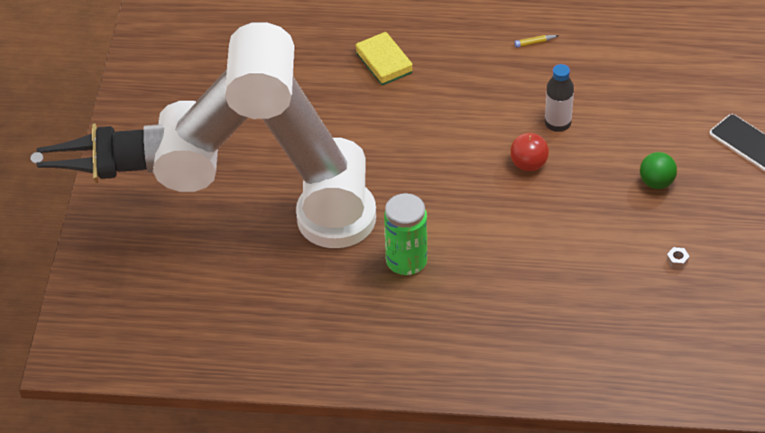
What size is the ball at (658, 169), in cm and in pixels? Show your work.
Physical size ≈ 6.3 cm
Edges: (650, 186), (666, 154)
Apparent size = √((666 - 650)² + (186 - 154)²) = 36 px
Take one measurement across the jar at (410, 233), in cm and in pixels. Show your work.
Physical size ≈ 6.9 cm
Edges: (385, 235), (426, 233)
Apparent size = √((426 - 385)² + (235 - 233)²) = 41 px
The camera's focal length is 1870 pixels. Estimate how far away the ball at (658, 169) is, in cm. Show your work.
Distance = focal length · physical size / apparent size = 1870 · 6.3 / 36 = 327.2 cm
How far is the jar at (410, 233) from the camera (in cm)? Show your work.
Distance = focal length · physical size / apparent size = 1870 · 6.9 / 41 = 314.7 cm
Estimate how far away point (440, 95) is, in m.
3.536
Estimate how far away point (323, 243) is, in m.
3.287
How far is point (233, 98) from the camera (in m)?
3.025
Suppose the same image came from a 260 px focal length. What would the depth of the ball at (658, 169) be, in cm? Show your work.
Distance = focal length · physical size / apparent size = 260 · 6.3 / 36 = 45.5 cm
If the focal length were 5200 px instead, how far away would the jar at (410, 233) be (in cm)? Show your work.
Distance = focal length · physical size / apparent size = 5200 · 6.9 / 41 = 875.1 cm
